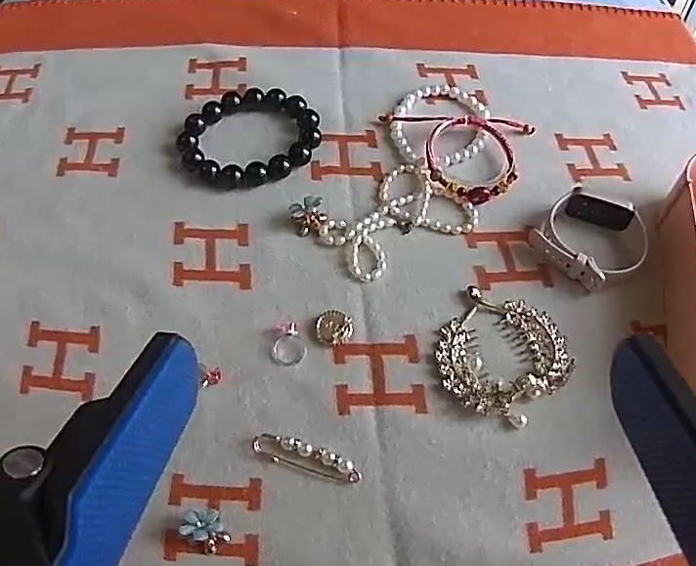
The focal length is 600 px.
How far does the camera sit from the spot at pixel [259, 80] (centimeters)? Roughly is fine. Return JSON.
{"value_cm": 41}
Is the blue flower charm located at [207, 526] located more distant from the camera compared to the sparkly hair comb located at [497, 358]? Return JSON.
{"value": false}
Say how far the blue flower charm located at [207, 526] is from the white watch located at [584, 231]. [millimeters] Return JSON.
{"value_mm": 279}
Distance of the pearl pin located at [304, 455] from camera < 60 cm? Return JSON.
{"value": true}
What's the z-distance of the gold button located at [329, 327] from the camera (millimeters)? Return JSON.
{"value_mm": 322}
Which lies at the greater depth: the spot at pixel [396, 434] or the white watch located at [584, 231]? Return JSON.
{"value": "white watch located at [584, 231]"}
